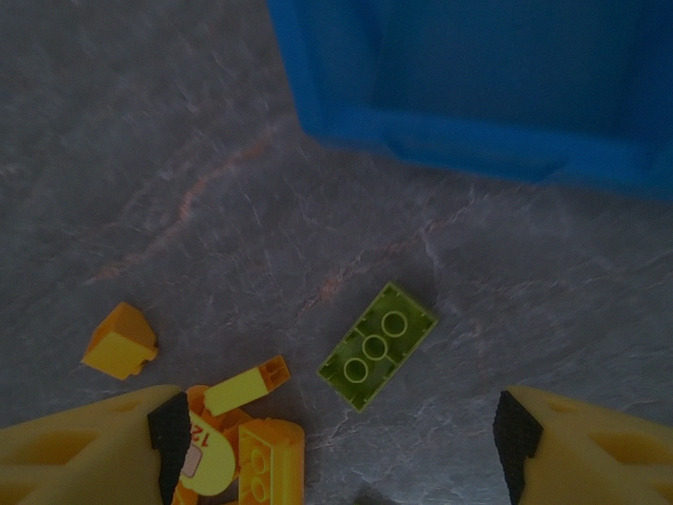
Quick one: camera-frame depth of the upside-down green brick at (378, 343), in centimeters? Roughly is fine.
roughly 22 centimeters

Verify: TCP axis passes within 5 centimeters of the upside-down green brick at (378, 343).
no

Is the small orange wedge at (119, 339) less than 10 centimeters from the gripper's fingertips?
no

